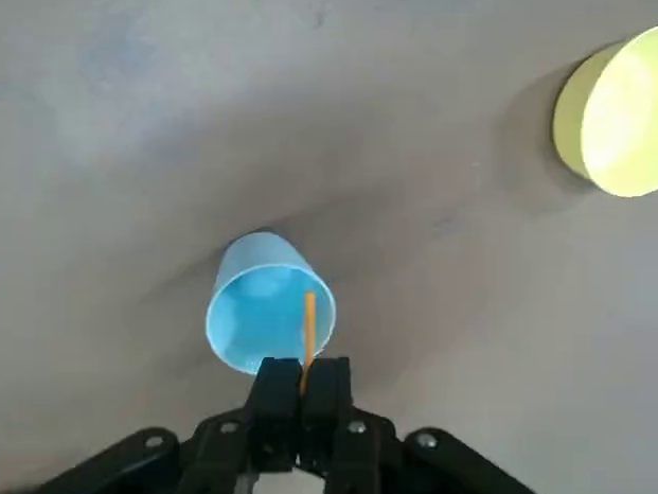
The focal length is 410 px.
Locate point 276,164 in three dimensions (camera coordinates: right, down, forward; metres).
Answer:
(-0.037, -0.058, 0.290)

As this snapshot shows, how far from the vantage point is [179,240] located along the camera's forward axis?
0.964 feet

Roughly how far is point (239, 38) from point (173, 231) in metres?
0.14

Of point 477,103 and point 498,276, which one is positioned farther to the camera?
point 498,276

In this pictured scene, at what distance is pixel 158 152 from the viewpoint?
0.888ft

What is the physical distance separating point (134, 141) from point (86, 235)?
2.89 inches

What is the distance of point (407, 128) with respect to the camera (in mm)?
302

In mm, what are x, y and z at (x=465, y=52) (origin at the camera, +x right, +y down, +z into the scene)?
(98, -139, 292)

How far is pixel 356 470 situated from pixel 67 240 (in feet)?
0.89

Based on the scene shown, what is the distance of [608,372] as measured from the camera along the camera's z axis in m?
0.45

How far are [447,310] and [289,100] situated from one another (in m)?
0.22

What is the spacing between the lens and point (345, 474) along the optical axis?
8.3cm

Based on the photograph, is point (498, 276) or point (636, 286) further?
point (636, 286)

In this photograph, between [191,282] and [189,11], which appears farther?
[191,282]

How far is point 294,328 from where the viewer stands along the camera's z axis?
0.923ft

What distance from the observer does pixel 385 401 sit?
0.39 metres

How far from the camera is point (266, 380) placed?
0.13 m
